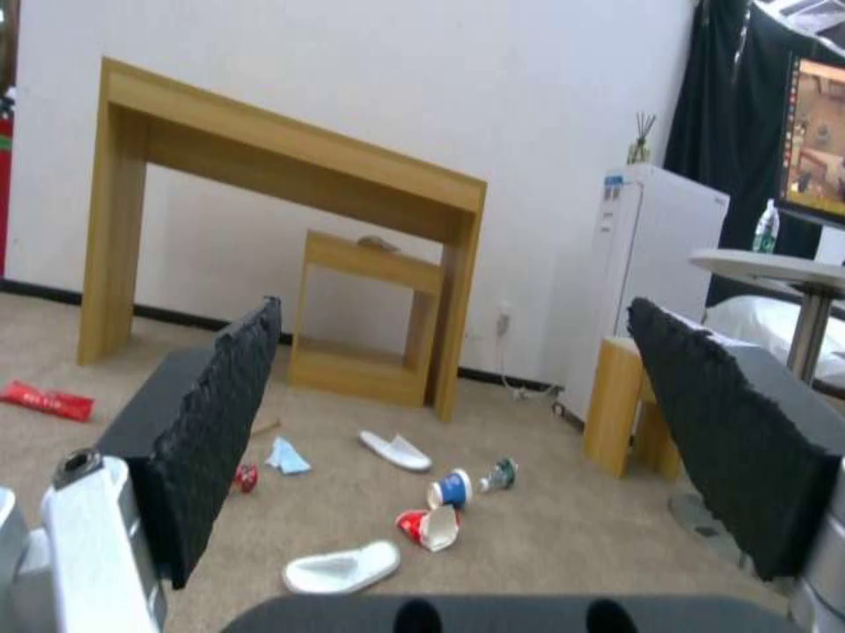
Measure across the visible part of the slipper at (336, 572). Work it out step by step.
True span: about 24.8 cm
Edges: (285, 584), (400, 558)
Span in pixels = sqrt((400 - 285)^2 + (584 - 558)^2) = 118 px
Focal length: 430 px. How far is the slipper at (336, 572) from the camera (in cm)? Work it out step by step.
Distance = focal length * true span / span in pixels = 430 * 24.8 / 118 = 90.4 cm
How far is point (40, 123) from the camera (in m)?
1.809
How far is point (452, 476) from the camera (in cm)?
121.5
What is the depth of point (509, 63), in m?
2.301
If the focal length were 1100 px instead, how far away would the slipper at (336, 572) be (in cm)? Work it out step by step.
Distance = focal length * true span / span in pixels = 1100 * 24.8 / 118 = 231.2 cm
